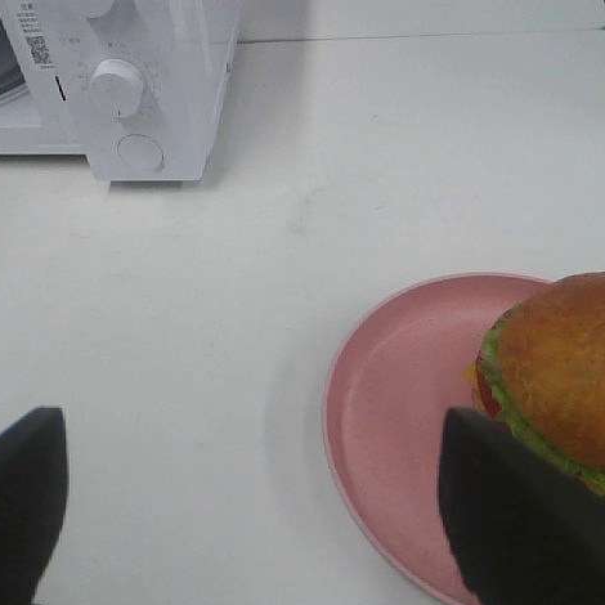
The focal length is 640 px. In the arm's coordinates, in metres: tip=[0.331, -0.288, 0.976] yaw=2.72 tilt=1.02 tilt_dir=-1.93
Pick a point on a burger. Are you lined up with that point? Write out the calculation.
Burger: pixel (590, 380)
Spot straight below the gripper: below the image
Offset right in the image: about 0.131 m
Offset up in the image: about 0.083 m
Image right, in the arm's axes = (cos(yaw), sin(yaw)) = (cos(2.72), sin(2.72)) = (-0.912, 0.409)
Image up, in the arm's axes = (-sin(yaw), cos(yaw)) = (-0.409, -0.912)
Move = offset right * image right + offset up * image up = 0.131 * (-0.912, 0.409) + 0.083 * (-0.409, -0.912) = (-0.153, -0.022) m
Target = tip + move = (0.331, -0.288) + (-0.153, -0.022) = (0.178, -0.310) m
Length of the move = sqrt((-0.153)^2 + (-0.022)^2) = 0.155 m
Lined up (within 0.02 m)? 0.155 >= 0.02, so no
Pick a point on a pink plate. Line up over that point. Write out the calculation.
Pink plate: pixel (395, 399)
Spot straight below the gripper: below the image
Offset right in the image: about 0.069 m
Offset up in the image: about 0.131 m
Image right, in the arm's axes = (cos(yaw), sin(yaw)) = (cos(2.72), sin(2.72)) = (-0.912, 0.409)
Image up, in the arm's axes = (-sin(yaw), cos(yaw)) = (-0.409, -0.912)
Move = offset right * image right + offset up * image up = 0.069 * (-0.912, 0.409) + 0.131 * (-0.409, -0.912) = (-0.117, -0.091) m
Target = tip + move = (0.331, -0.288) + (-0.117, -0.091) = (0.214, -0.379) m
Length of the move = sqrt((-0.117)^2 + (-0.091)^2) = 0.148 m
Already lined up (within 0.02 m)? 0.148 >= 0.02, so no
